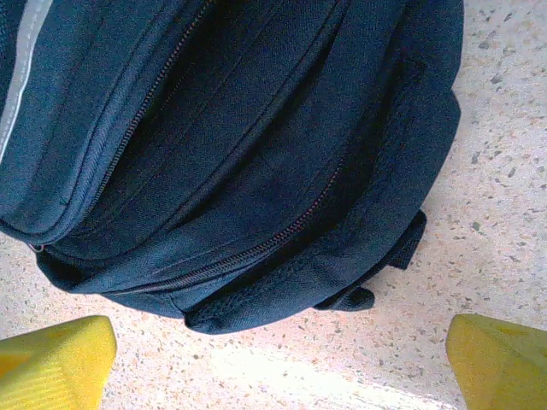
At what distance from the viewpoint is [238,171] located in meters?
0.135

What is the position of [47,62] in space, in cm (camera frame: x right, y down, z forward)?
(-9.4, -6.0, 13.6)

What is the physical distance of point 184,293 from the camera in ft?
0.489

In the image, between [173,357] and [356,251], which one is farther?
[173,357]

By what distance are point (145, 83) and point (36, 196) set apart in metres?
0.078

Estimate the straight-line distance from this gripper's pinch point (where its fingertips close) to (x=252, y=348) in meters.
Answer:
0.120

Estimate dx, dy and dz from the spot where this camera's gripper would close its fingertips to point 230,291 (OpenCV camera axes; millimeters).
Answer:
(-21, 2, 55)

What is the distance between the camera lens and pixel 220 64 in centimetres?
13.1

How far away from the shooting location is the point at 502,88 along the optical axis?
150 mm

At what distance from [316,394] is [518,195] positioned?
0.473 feet

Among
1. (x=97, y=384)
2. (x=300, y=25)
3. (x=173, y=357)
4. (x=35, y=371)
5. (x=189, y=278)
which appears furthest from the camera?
(x=173, y=357)

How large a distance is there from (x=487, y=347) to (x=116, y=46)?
0.152 meters

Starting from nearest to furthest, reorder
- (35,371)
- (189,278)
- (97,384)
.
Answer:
(35,371) → (97,384) → (189,278)

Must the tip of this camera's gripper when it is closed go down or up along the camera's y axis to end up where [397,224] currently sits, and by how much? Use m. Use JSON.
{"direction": "up", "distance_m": 0.028}

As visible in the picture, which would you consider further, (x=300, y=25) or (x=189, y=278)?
(x=189, y=278)

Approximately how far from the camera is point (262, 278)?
141mm

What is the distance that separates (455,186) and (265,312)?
107mm

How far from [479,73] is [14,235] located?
238 millimetres

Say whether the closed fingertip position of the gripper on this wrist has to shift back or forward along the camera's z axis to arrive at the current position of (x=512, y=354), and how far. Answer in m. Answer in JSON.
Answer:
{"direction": "back", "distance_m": 0.025}

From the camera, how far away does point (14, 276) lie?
0.958 ft

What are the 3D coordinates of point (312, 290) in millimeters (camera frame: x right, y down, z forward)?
(16, 34, 139)

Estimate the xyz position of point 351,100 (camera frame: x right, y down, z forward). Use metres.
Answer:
(0.027, -0.038, 0.117)

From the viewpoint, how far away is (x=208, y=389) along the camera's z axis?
213 millimetres

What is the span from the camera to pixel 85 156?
139 millimetres

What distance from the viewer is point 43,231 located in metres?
0.156

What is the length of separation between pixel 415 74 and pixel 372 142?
29mm
